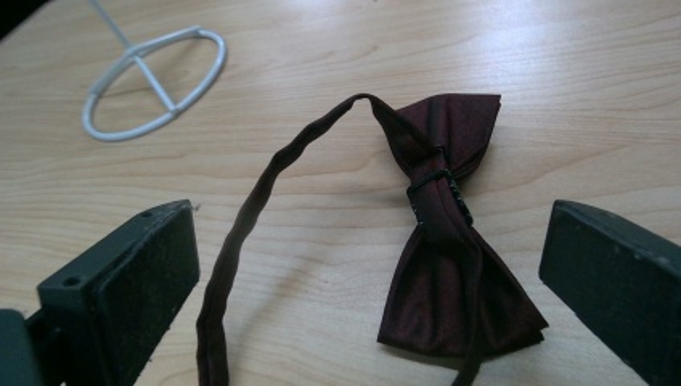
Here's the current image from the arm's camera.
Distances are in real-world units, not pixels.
What is the distance between the spot at column 42, row 225 and the spot at column 546, row 346, measured point to point?
Answer:
11.8 inches
Quick check: how far is the spot at column 656, row 182 from the spot at column 281, row 353?
Answer:
6.6 inches
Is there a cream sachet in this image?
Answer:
no
How far from the camera would you say the table located at column 562, row 79 is?
Answer:
7.2 inches
